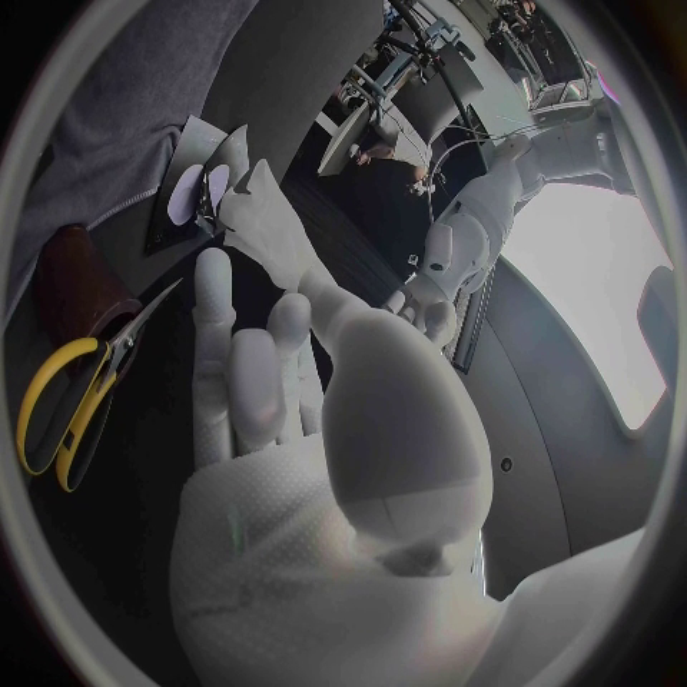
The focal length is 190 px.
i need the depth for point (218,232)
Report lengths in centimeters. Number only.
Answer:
34.9
